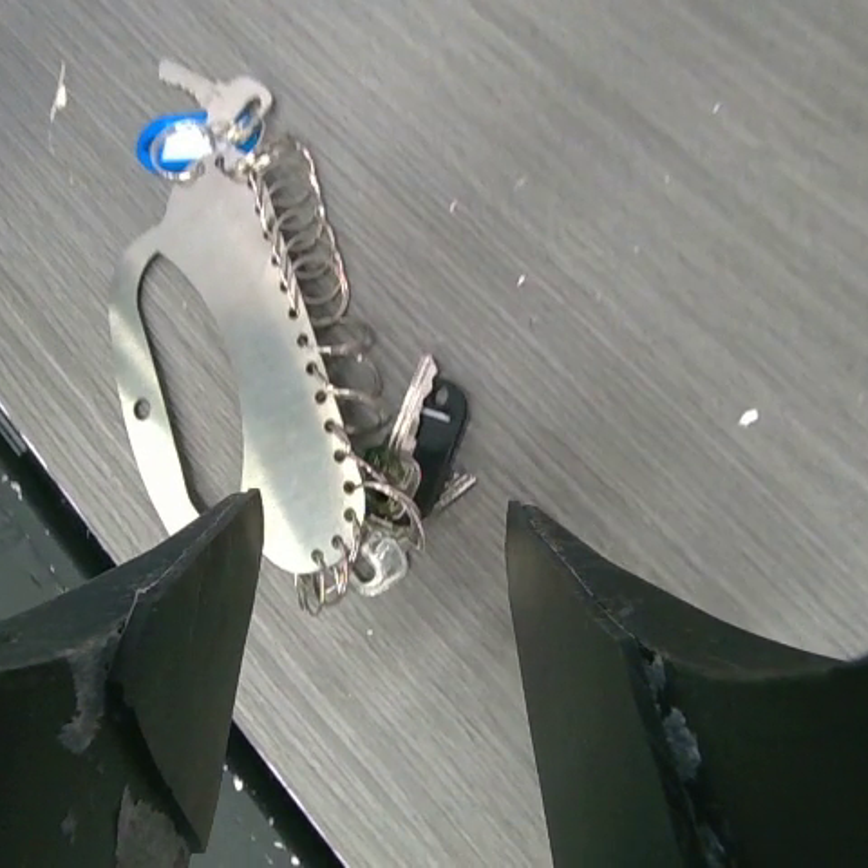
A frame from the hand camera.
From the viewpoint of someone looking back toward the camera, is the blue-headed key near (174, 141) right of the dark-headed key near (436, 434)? yes
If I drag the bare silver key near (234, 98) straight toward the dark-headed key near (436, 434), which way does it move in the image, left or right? right
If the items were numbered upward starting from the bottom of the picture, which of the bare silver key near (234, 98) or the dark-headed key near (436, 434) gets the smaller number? the dark-headed key
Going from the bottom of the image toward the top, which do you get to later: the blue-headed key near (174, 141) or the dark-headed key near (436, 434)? the blue-headed key
